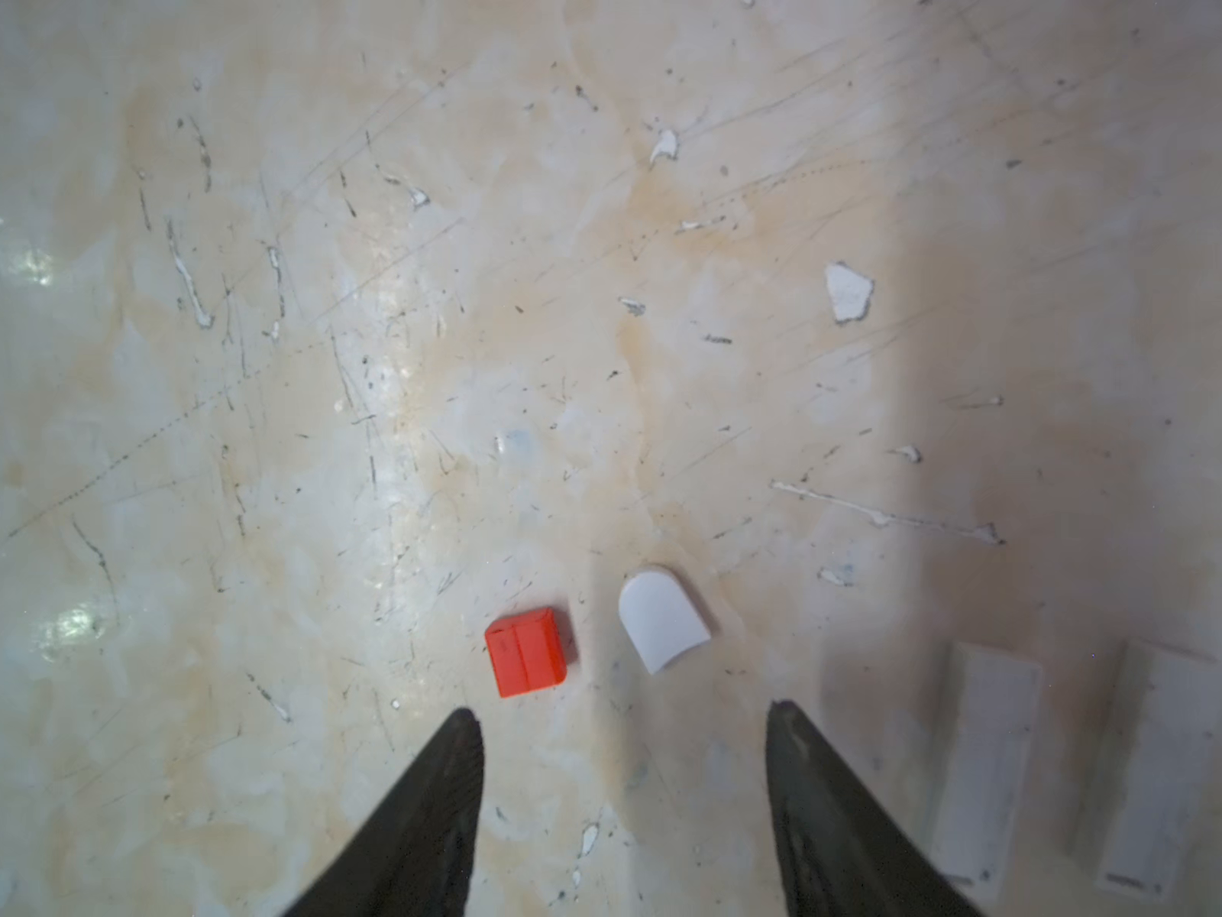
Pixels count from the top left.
gripper aperture needed for the small red cap at x=525, y=647 in inches? Answer: Around 0.7 inches across.
what is distance between the small red cap at x=525, y=647 and the white block at x=1151, y=772
Use inches. Answer: ~6.1 inches
